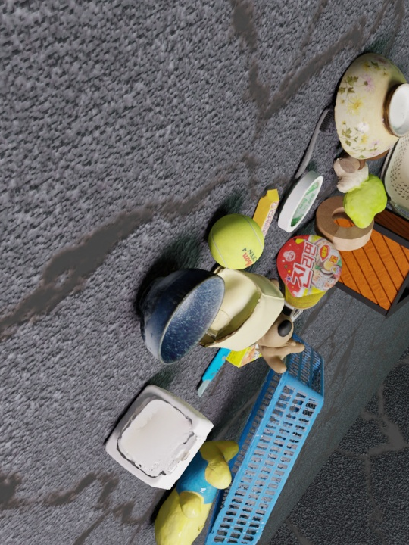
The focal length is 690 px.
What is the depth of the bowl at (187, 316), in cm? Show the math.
Opposite edges: (180, 269), (179, 359)
Real span ≈ 10.0 cm
Apparent span = sqrt((180 - 179)^2 + (359 - 269)^2) = 90 px
Distance from the camera = focal length * real span / apparent span = 690 * 10.0 / 90 = 76.7 cm
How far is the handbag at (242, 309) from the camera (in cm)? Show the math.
Opposite edges: (252, 272), (235, 350)
Real span ≈ 10.5 cm
Apparent span = sqrt((252 - 235)^2 + (350 - 272)^2) = 80 px
Distance from the camera = focal length * real span / apparent span = 690 * 10.5 / 80 = 90.6 cm
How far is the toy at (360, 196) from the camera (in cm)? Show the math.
Opposite edges: (349, 155), (365, 228)
Real span ≈ 11.6 cm
Apparent span = sqrt((365 - 349)^2 + (228 - 155)^2) = 75 px
Distance from the camera = focal length * real span / apparent span = 690 * 11.6 / 75 = 106.7 cm
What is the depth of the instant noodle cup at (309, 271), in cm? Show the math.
Opposite edges: (307, 234), (307, 308)
Real span ≈ 11.9 cm
Apparent span = 308 - 234 = 74 px
Distance from the camera = focal length * real span / apparent span = 690 * 11.9 / 74 = 111.0 cm
